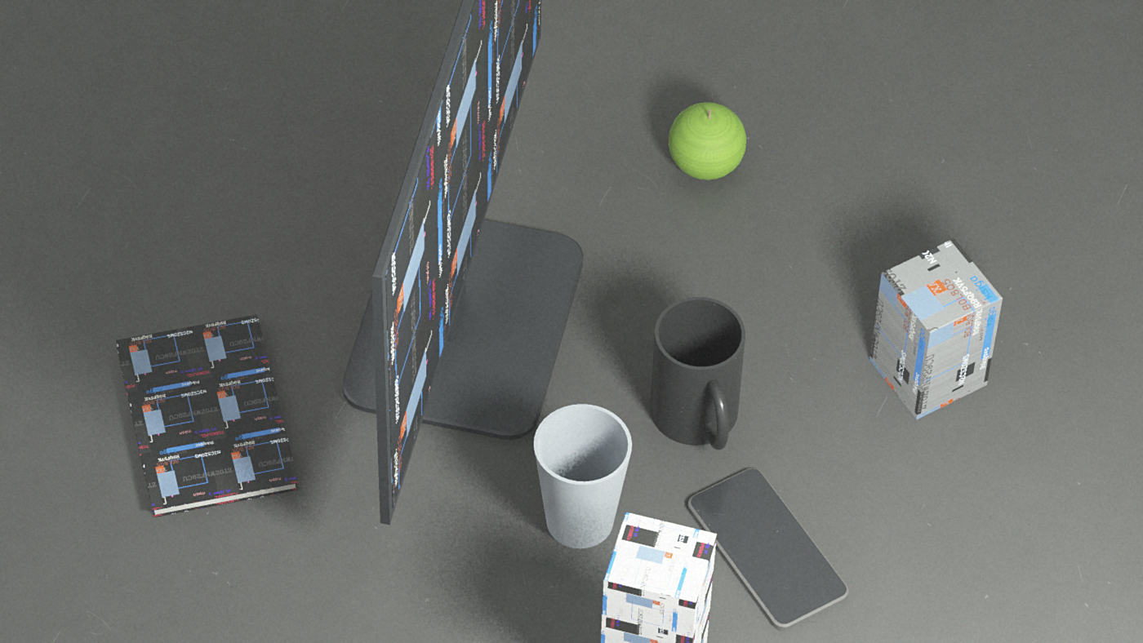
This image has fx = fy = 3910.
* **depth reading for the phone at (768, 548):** 10.5 ft.
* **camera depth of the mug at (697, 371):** 10.5 ft.
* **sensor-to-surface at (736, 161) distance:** 11.2 ft.
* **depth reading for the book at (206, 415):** 10.8 ft.
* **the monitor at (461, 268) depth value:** 10.6 ft.
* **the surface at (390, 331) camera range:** 9.7 ft.
